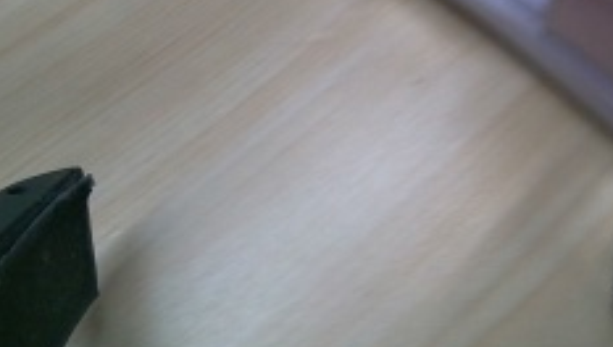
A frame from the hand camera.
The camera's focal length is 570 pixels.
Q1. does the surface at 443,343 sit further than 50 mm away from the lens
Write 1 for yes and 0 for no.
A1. 1

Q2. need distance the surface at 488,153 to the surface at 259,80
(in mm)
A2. 50 mm.

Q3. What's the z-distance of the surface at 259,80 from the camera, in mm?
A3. 123 mm.

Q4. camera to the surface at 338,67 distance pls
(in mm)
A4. 124 mm.

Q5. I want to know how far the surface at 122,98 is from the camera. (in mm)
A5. 121 mm.

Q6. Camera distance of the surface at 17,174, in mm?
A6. 113 mm.

